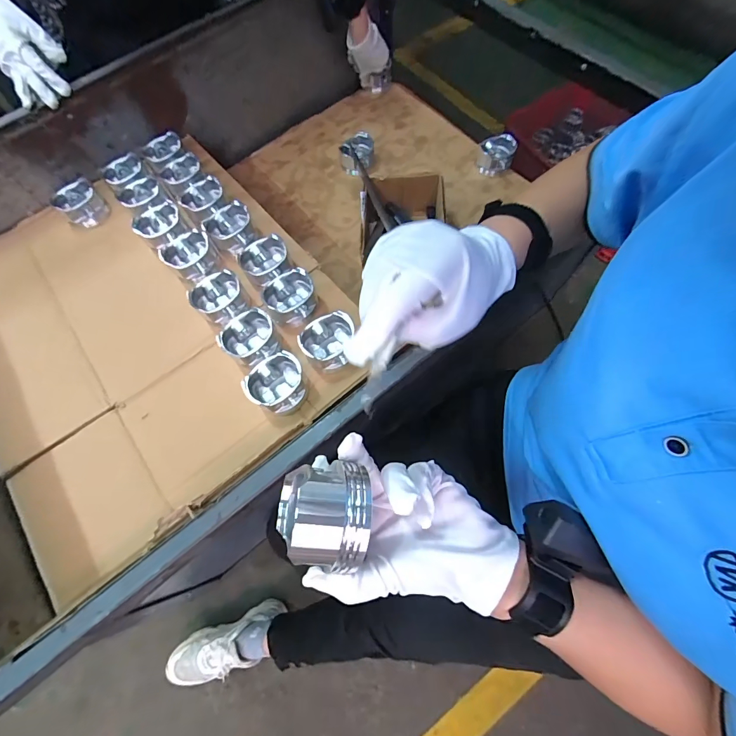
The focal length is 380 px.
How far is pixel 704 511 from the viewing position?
8.04 inches

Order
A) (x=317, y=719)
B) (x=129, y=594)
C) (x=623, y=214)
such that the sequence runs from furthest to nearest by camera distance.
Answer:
(x=317, y=719), (x=129, y=594), (x=623, y=214)

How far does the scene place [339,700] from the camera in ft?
2.79

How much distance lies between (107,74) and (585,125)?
1.44 meters

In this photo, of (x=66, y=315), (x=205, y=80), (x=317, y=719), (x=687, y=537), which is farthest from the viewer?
(x=317, y=719)

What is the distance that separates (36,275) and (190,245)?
279 mm

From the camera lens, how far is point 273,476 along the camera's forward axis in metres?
0.38

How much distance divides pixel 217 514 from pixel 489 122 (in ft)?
5.06

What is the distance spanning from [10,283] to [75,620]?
0.56 metres

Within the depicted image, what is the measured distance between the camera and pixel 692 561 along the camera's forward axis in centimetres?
21.0

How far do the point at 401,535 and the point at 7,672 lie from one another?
371 millimetres

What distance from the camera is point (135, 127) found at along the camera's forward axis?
2.292 feet

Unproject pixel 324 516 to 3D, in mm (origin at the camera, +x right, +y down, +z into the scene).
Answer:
(-29, 100, 255)

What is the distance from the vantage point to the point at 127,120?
68.5 cm

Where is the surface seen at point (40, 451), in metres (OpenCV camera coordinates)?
(-0.438, 0.112, 0.508)

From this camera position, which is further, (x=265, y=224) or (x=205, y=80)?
(x=205, y=80)

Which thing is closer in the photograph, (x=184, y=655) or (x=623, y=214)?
(x=623, y=214)

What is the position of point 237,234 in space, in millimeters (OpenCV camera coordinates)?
(-207, -212, 602)

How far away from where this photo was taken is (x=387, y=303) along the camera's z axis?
245 mm

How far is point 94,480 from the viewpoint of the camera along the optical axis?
1.602 ft

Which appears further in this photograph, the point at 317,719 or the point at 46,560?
the point at 317,719

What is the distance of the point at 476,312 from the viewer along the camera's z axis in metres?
0.27

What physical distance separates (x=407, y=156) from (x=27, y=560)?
0.93m
